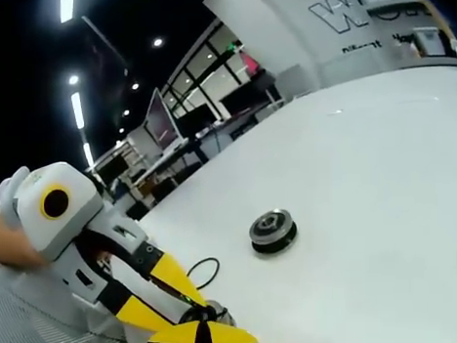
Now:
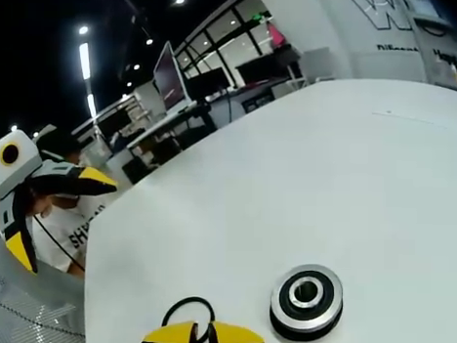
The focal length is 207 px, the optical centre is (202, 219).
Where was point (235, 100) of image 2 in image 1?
[223, 132]
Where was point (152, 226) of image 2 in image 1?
[167, 234]
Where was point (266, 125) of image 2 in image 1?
[247, 148]
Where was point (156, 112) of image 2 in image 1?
[152, 155]
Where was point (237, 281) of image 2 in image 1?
[231, 242]
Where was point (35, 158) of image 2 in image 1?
moved
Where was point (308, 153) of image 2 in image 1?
[276, 159]
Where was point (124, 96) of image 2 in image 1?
[118, 142]
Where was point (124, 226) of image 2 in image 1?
hidden
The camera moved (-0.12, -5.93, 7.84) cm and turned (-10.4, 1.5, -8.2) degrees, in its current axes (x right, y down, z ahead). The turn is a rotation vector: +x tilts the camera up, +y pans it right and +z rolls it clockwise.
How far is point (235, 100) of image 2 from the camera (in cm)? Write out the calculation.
In image 1: (223, 132)
Lens distortion: too large to triangulate
Depth ≈ 177.8 cm
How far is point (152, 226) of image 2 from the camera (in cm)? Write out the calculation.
In image 1: (167, 234)
Lens distortion: small
Corrected for the turn = (167, 234) rotated by (10.4, -1.5, 8.2) degrees = (162, 191)
Shift in y = 191 - 226 = -35 px
Pixels from centre = 191 - 219 = -28 px
Depth = (focal length · move down - pixels from centre · move ahead) / shift = (207 · (-5.93) - (-28) · 7.84) / (-35) = (-1227.51 - (-219.52)) / (-35) = -1007.99 / (-35) = 28.8 cm
